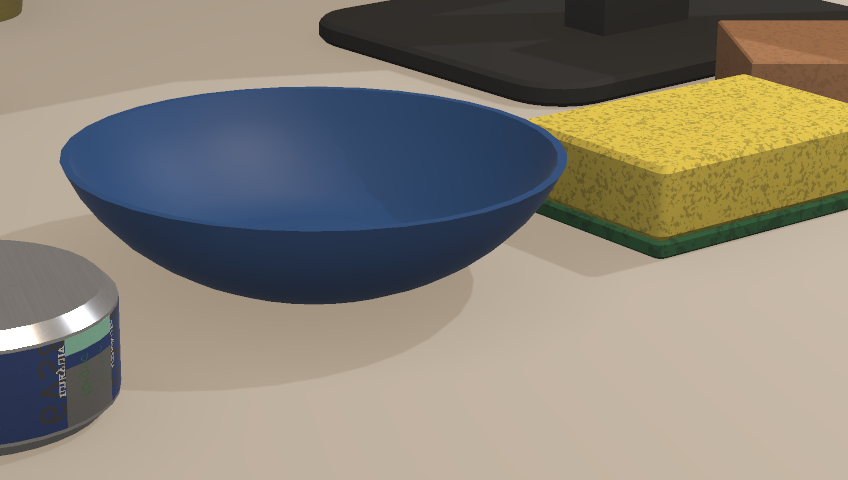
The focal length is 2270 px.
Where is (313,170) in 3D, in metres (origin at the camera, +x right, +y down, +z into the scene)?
(-0.039, -0.024, 0.794)

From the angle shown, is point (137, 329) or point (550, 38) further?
point (550, 38)

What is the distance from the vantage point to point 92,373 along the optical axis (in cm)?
60.5

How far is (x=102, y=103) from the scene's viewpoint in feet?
3.04

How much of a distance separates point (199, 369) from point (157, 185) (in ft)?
0.41

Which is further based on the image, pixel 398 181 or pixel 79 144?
pixel 398 181

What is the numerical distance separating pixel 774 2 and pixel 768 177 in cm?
32.1

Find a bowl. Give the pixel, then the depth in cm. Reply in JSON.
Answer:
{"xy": [313, 184], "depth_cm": 79.0}

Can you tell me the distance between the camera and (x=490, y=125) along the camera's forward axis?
778 millimetres

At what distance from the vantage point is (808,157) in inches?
30.86

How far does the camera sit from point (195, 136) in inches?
30.96

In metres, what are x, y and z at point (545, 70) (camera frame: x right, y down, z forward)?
(0.051, -0.071, 0.948)

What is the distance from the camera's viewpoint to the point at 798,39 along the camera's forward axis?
0.91 m

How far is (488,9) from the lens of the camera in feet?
3.46

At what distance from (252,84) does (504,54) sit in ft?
0.36

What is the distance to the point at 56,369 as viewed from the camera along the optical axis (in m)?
0.59

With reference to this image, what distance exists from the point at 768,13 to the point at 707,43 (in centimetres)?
7.0

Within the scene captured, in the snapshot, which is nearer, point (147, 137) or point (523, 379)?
point (523, 379)
